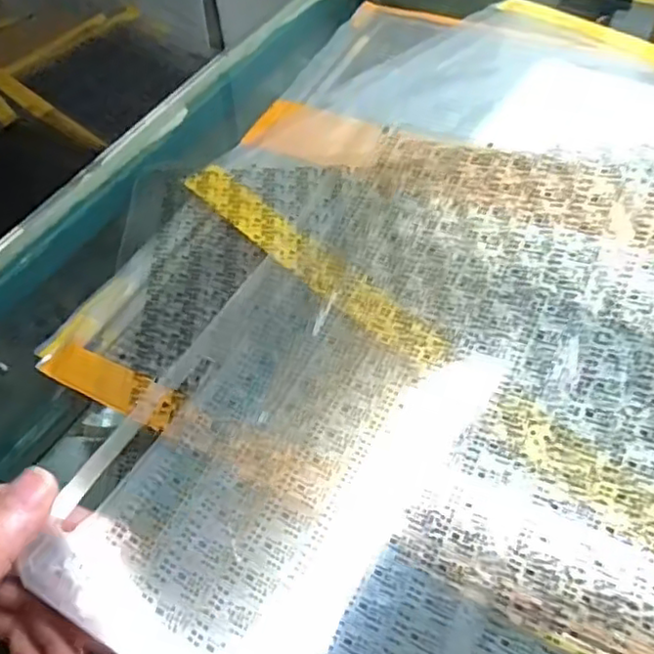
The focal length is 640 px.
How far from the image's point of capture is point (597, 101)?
0.485 meters

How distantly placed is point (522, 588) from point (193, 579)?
13.2 centimetres

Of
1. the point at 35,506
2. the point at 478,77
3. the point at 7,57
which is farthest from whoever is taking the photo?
the point at 7,57

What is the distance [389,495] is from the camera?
27.2 centimetres

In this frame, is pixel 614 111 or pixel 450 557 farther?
pixel 614 111

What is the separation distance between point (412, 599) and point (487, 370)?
11.2 centimetres

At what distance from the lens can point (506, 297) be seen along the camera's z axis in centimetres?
32.6

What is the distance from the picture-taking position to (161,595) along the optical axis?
0.708 ft

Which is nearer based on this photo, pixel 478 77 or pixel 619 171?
pixel 619 171

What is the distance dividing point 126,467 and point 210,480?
1.34 inches

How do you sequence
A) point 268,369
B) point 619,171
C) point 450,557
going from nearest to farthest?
point 450,557
point 268,369
point 619,171

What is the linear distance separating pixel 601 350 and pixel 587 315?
1.8cm

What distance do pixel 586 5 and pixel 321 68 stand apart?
248mm

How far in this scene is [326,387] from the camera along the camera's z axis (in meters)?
0.298

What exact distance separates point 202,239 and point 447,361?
0.576 feet

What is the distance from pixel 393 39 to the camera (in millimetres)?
547

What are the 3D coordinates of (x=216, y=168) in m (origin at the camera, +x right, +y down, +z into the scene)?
(-0.077, -0.105, 0.442)

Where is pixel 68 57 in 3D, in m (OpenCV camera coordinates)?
(-0.402, -0.410, 1.001)

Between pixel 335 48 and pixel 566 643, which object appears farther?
pixel 335 48

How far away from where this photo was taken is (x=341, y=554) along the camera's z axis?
0.252 m

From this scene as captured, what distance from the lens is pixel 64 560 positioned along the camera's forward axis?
20.5 centimetres

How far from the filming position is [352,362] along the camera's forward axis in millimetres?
309

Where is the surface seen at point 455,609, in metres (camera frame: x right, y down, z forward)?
(0.050, 0.113, 0.250)
